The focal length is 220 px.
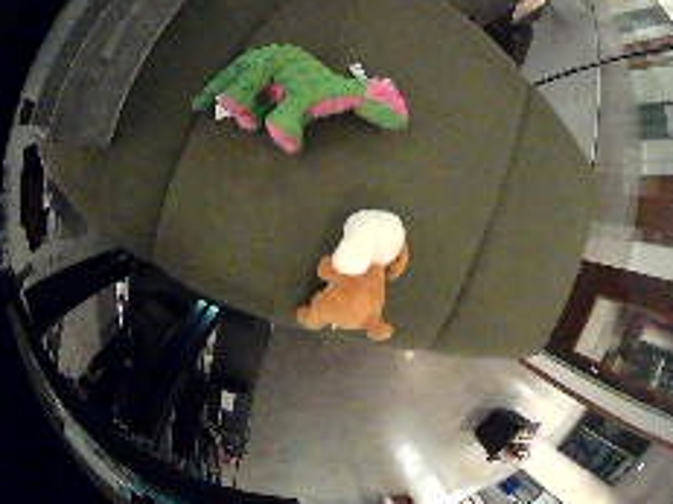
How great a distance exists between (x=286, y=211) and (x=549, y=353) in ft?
5.809

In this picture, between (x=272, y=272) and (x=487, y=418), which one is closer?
(x=272, y=272)

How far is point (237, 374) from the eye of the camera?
513mm

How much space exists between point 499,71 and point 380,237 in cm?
48.7

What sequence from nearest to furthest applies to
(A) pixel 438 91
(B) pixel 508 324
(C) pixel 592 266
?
1. (A) pixel 438 91
2. (B) pixel 508 324
3. (C) pixel 592 266

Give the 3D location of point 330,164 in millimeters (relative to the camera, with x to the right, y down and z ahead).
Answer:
(-12, -126, 311)

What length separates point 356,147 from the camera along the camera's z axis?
12.11 inches

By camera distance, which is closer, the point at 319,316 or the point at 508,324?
the point at 319,316

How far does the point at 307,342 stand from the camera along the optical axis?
36.70 inches

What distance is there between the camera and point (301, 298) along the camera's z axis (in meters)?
0.361

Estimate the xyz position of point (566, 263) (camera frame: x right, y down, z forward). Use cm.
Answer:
(71.8, 6.5, 45.4)

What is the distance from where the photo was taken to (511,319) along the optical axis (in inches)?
17.82

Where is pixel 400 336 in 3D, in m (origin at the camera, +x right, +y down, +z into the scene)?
(0.118, 0.169, 0.409)

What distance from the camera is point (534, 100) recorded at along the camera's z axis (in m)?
0.317

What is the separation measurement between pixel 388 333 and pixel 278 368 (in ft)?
2.853

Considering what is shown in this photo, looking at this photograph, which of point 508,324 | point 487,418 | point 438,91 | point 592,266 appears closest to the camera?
point 438,91

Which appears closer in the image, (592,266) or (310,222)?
(310,222)

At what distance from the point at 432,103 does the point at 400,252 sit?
26.9cm

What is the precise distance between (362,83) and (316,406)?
4.148ft

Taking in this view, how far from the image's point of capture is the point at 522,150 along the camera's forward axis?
0.343 m

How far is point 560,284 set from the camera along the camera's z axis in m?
0.468

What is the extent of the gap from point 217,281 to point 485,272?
508 millimetres

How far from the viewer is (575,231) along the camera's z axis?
43.2 centimetres
